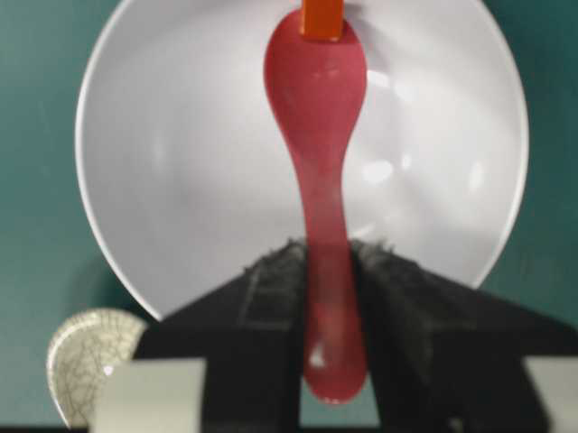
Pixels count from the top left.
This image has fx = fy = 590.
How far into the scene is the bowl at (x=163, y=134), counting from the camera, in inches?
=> The camera is 9.3in from the bowl at (x=163, y=134).
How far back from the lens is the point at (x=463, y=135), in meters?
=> Close to 0.222m.
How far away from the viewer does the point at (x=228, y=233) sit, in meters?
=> Around 0.259m.
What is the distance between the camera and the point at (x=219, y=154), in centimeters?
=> Somewhere near 25.5cm.
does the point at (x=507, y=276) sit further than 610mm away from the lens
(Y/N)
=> N
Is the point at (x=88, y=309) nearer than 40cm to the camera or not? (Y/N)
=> Y
